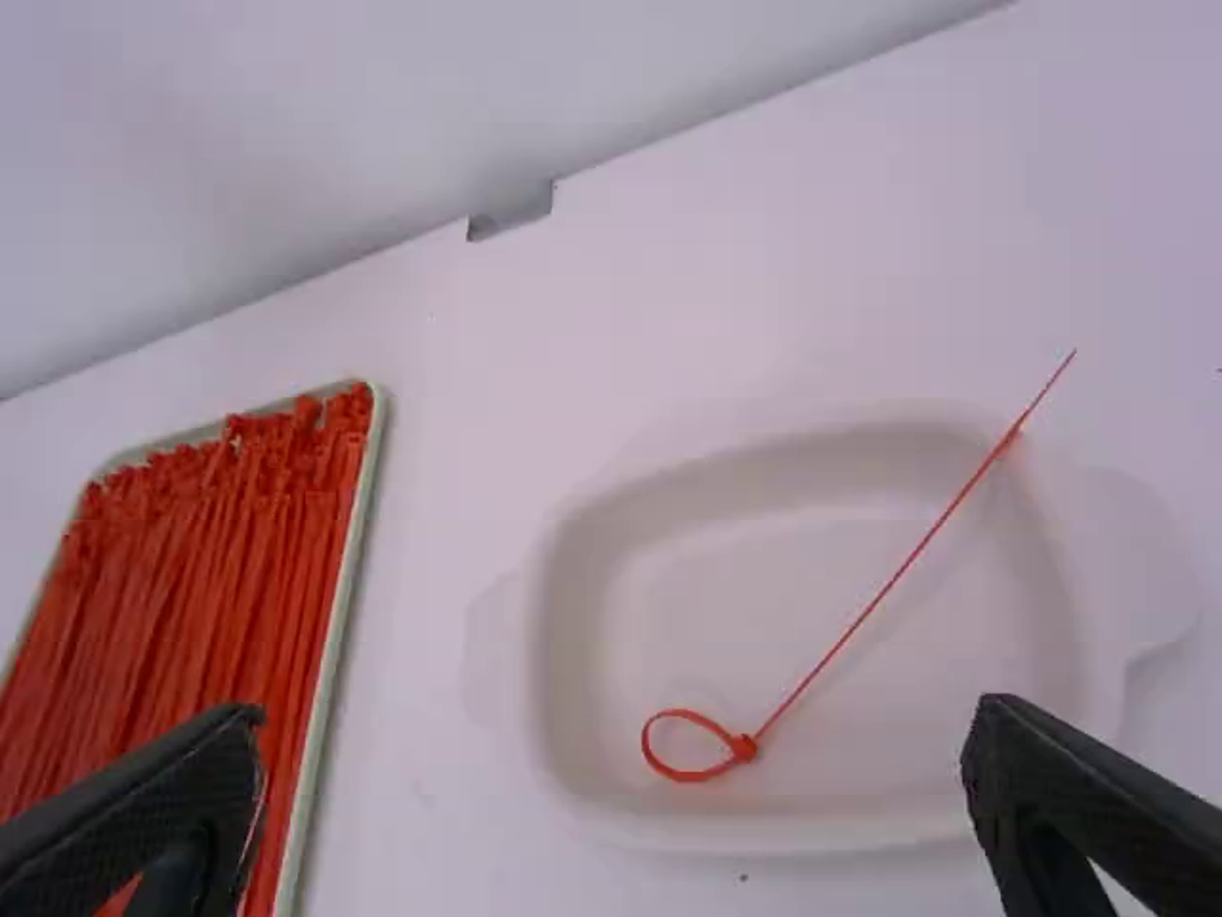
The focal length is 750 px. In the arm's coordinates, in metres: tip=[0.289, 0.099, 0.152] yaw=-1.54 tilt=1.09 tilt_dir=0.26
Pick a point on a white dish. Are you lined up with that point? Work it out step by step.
White dish: pixel (841, 812)
Where the gripper would land if lowered straight down: (855, 871)
Offset right in the picture ≈ 0.001 m
Offset up in the picture ≈ 0.014 m
Picture right, in the arm's axes = (cos(yaw), sin(yaw)) = (cos(-1.54), sin(-1.54)) = (0.031, -1.000)
Picture up, in the arm's axes = (-sin(yaw), cos(yaw)) = (1.000, 0.031)
Move = offset right · picture right + offset up · picture up = 0.001 · (0.031, -1.000) + 0.014 · (1.000, 0.031) = (0.014, -0.001) m
Target = tip + move = (0.289, 0.099) + (0.014, -0.001) = (0.303, 0.098) m
Distance to move = √(0.014² + (-0.001)²) = 0.014 m
Lined up (within 0.02 m)? 0.014 < 0.02, so yes
